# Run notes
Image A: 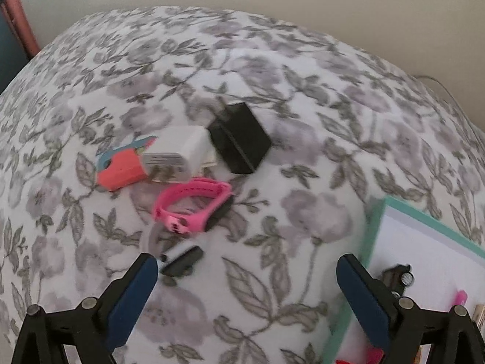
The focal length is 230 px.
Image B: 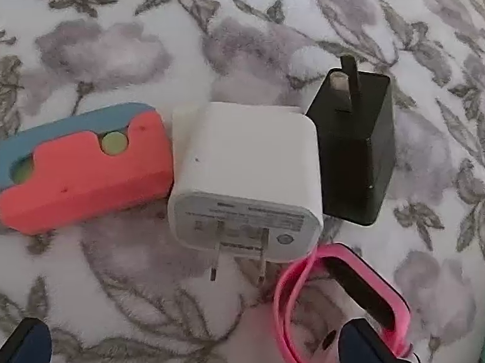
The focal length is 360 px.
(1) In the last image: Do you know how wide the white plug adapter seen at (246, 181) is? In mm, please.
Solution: 40 millimeters
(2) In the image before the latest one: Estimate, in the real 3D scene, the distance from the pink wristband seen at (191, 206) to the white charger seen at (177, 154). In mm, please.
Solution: 64 millimeters
